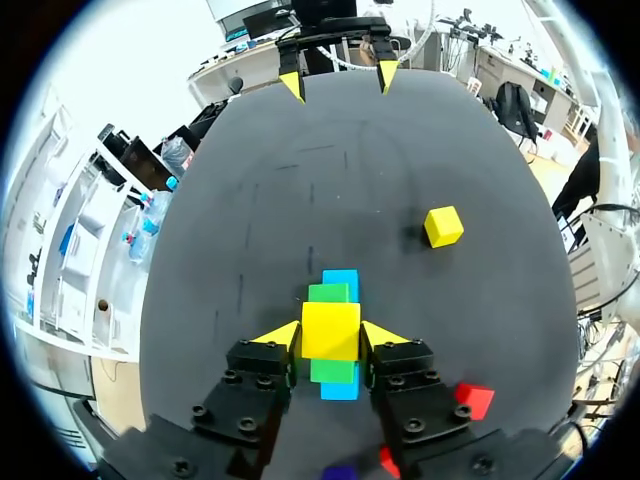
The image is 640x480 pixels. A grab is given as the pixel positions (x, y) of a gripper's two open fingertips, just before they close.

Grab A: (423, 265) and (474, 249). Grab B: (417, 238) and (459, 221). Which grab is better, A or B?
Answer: B

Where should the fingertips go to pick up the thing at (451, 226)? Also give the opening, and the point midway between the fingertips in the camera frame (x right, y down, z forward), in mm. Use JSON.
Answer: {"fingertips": [[437, 201], [444, 265]], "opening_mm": 78, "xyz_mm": [122, -14, 206]}

